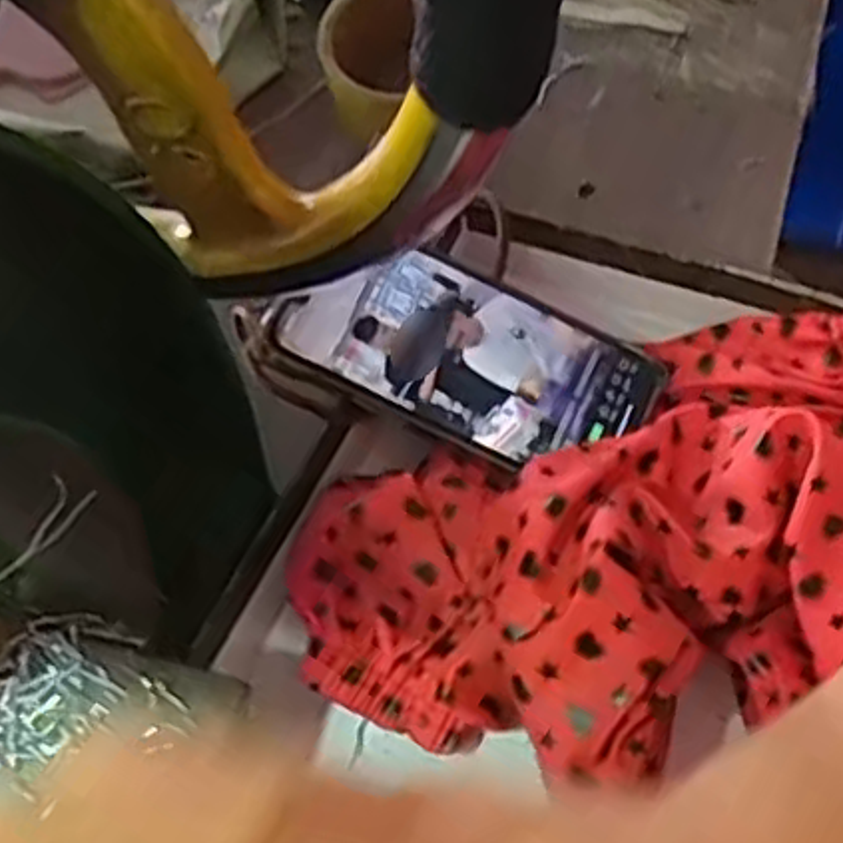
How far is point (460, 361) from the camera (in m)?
0.429
